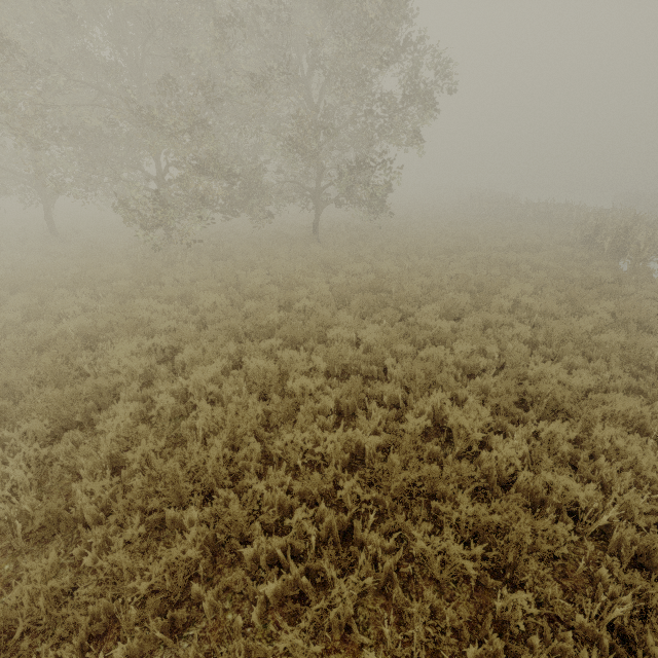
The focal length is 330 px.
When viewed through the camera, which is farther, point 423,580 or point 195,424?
point 195,424

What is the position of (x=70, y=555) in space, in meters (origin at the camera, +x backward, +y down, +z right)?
(-3.58, 2.47, -2.82)

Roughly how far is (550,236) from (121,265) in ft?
72.7

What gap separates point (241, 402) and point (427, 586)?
365cm

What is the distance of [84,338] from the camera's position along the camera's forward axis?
8.01 metres

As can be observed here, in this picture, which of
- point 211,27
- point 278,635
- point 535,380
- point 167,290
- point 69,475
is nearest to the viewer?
point 278,635

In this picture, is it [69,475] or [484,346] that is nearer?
[69,475]

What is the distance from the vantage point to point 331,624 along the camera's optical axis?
3008mm

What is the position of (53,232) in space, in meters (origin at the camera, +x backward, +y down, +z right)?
(-16.72, -4.89, -13.98)

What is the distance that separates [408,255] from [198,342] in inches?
435

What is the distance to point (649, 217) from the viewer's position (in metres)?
21.6

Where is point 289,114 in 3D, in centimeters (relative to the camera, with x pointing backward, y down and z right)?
(-1551, -1010, -187)

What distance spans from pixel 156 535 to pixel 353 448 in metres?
2.59

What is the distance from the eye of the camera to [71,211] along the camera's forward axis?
2673cm

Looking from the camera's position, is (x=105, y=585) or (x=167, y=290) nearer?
(x=105, y=585)

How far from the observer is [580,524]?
152 inches

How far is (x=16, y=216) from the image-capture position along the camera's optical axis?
23625mm

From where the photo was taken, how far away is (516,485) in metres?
4.16

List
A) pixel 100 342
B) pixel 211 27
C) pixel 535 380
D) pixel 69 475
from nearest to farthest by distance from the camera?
1. pixel 69 475
2. pixel 535 380
3. pixel 100 342
4. pixel 211 27

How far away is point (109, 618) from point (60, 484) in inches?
82.6

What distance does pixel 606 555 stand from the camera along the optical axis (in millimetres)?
3645

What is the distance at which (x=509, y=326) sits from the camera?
8680 millimetres
